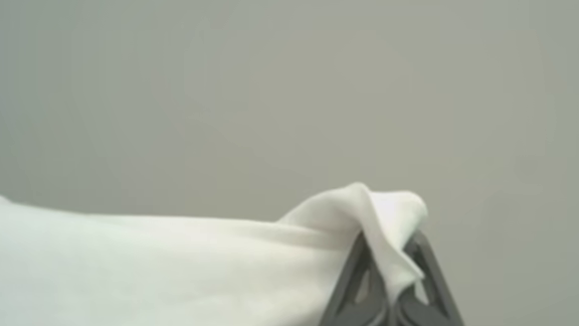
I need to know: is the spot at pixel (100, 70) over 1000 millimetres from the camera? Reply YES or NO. NO.
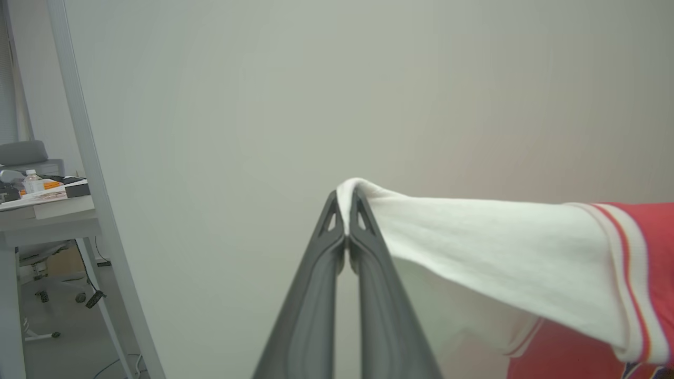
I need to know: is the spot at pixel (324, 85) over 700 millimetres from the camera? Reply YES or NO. NO.
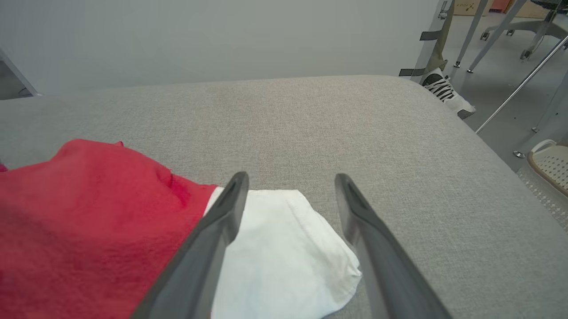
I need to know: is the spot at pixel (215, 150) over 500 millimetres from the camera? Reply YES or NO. NO.
